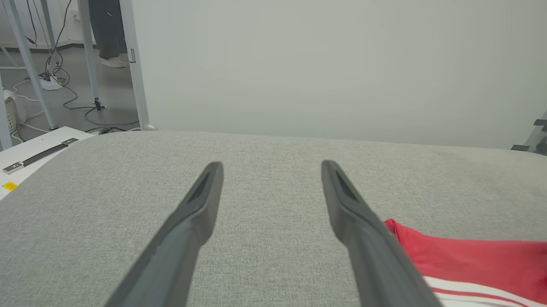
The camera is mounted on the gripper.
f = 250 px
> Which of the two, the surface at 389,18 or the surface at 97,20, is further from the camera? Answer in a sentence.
I think the surface at 97,20.
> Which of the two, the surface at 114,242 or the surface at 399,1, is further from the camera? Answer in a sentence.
I think the surface at 399,1.
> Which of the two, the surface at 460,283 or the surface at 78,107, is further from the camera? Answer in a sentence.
I think the surface at 78,107.
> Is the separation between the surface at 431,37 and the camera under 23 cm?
No.
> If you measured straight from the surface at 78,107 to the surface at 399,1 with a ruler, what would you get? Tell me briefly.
Approximately 144.2 cm.
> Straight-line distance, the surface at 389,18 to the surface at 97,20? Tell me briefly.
roughly 201.2 cm
